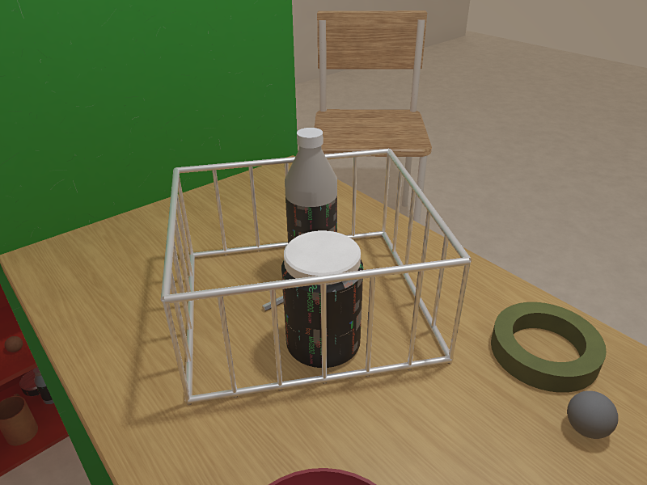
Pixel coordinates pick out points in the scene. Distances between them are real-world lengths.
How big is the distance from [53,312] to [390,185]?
6.986 feet

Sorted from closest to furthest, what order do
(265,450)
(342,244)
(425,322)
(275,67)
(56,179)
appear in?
(265,450)
(342,244)
(425,322)
(56,179)
(275,67)

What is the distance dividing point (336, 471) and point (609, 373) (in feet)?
1.072

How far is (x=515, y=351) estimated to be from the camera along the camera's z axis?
555 millimetres

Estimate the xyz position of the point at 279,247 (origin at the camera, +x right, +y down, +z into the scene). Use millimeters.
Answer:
(-63, 8, 755)

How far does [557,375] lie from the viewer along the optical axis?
52.7cm

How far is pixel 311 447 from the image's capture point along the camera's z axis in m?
0.489

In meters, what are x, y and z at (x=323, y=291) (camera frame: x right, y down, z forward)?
(0.000, 0.045, 0.481)

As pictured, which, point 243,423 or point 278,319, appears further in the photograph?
point 278,319

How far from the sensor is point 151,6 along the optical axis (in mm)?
737

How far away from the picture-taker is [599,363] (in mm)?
540

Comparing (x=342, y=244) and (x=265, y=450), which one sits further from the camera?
(x=342, y=244)

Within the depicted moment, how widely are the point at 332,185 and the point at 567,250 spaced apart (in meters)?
1.828

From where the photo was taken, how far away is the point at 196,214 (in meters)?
0.841

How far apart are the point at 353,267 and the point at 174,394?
229 millimetres

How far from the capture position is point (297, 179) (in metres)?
0.613

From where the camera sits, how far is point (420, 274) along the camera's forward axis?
1.616 feet

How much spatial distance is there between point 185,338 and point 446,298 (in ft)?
1.060

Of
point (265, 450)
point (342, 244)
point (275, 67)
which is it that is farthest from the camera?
point (275, 67)

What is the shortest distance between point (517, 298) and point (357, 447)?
11.81 inches

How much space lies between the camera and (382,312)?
2.111 feet

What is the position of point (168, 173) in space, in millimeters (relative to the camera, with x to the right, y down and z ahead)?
(-257, -115, 868)
